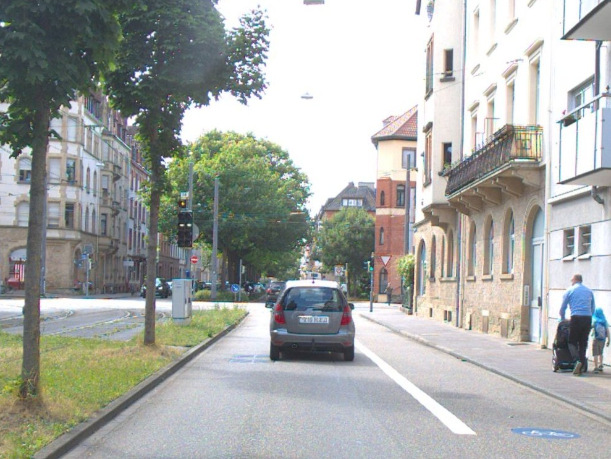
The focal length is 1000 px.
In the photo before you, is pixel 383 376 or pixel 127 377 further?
pixel 383 376

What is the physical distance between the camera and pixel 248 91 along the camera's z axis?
63.5ft

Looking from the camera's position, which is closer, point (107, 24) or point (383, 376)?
point (107, 24)

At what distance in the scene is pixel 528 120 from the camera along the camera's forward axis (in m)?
27.7

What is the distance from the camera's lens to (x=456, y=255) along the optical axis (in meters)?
39.4

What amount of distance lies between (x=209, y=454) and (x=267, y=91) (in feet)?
38.8

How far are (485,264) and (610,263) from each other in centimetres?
1341

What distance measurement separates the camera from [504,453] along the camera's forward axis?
908cm

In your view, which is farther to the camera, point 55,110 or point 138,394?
point 138,394

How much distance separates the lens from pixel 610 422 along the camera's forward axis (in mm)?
11679

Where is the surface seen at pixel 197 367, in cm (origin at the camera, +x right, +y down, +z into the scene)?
(-195, 236, 1792)

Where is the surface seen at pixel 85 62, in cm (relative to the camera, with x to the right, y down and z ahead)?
(-245, -177, 1128)

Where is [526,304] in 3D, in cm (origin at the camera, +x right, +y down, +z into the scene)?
(618, 198, 2770)

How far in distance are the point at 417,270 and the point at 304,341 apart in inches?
1280

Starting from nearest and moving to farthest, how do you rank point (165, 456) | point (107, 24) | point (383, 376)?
point (165, 456) < point (107, 24) < point (383, 376)

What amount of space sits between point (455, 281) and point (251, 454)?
1231 inches

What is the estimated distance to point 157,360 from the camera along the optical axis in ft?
56.8

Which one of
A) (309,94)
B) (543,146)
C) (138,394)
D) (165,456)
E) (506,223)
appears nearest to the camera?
(165,456)

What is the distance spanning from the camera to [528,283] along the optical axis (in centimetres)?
2774

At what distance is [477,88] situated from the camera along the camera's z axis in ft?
118

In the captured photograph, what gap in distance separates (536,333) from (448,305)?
13512 millimetres

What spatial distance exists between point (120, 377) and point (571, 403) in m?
6.37

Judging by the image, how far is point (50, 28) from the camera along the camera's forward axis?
1018 centimetres
